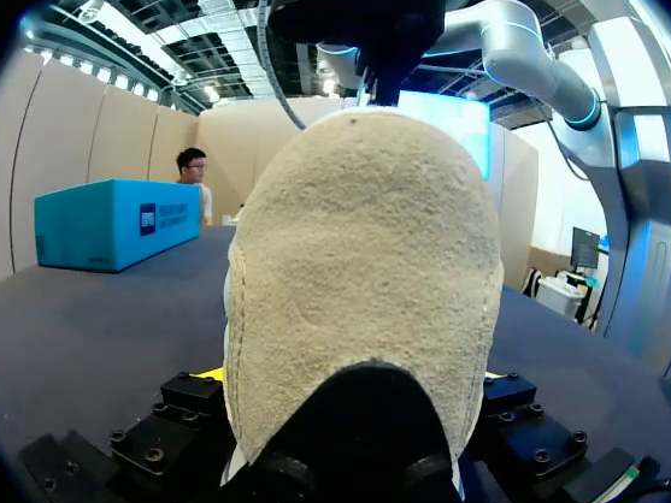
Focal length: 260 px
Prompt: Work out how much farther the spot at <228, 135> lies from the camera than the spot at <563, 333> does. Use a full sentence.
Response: Depth-wise, the spot at <228, 135> exceeds the spot at <563, 333> by 206.4 cm.

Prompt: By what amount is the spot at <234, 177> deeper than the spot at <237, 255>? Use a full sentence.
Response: Relative to the spot at <237, 255>, the spot at <234, 177> is further back by 222.8 cm.

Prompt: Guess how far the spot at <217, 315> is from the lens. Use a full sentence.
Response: The camera is separated from the spot at <217, 315> by 21.3 cm.

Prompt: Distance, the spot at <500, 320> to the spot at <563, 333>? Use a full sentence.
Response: The distance of the spot at <500, 320> from the spot at <563, 333> is about 8.7 cm.

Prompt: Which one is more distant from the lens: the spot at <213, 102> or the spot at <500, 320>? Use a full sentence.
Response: Between the spot at <213, 102> and the spot at <500, 320>, the object deeper in the scene is the spot at <213, 102>.

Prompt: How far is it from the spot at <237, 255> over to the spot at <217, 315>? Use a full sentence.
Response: The distance from the spot at <237, 255> to the spot at <217, 315> is 18.6 cm.

